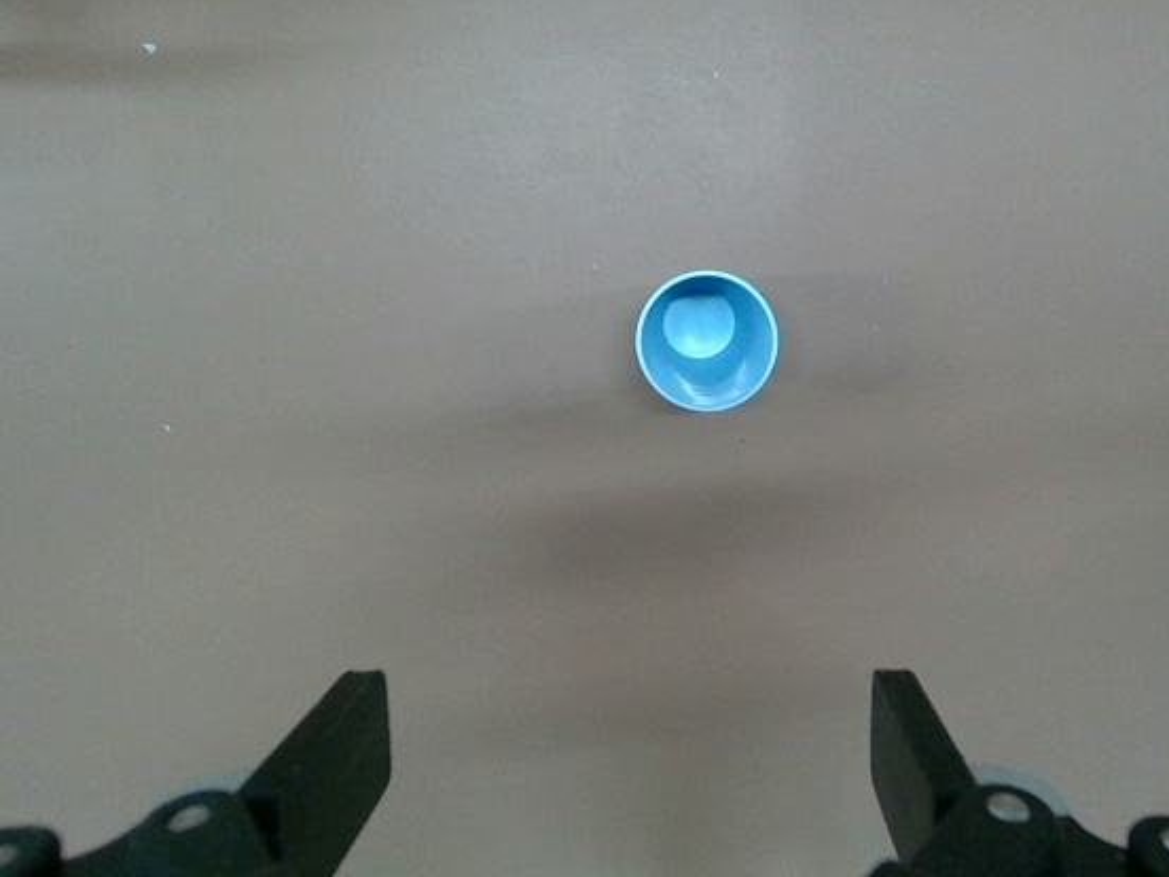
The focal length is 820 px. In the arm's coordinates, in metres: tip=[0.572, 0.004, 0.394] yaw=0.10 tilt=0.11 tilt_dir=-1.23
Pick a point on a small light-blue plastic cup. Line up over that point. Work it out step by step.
Small light-blue plastic cup: at (708, 337)
Spot straight below the gripper: (652, 375)
Offset right in the picture ~ 0.036 m
Offset up in the picture ~ 0.012 m
Picture right, in the arm's axes = (cos(yaw), sin(yaw)) = (cos(0.10), sin(0.10)) = (0.995, 0.100)
Picture up, in the arm's axes = (-sin(yaw), cos(yaw)) = (-0.100, 0.995)
Move = offset right * picture right + offset up * picture up = 0.036 * (0.995, 0.100) + 0.012 * (-0.100, 0.995) = (0.035, 0.016) m
Goal = tip + move = (0.572, 0.004) + (0.035, 0.016) = (0.607, 0.020) m
Distance to move = sqrt(0.035**2 + 0.016**2) = 0.038 m
Already lined up (within 0.02 m)? 0.038 >= 0.02, so no
